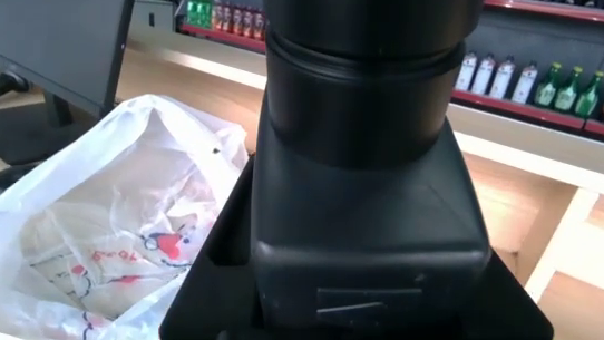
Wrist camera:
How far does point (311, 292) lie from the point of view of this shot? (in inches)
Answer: ~2.5 in
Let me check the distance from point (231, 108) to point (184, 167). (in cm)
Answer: ~19.7 cm
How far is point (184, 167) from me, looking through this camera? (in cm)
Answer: ~52.4 cm
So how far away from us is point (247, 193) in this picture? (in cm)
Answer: ~9.7 cm
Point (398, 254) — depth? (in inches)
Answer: ~2.4 in
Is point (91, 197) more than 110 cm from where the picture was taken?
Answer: no
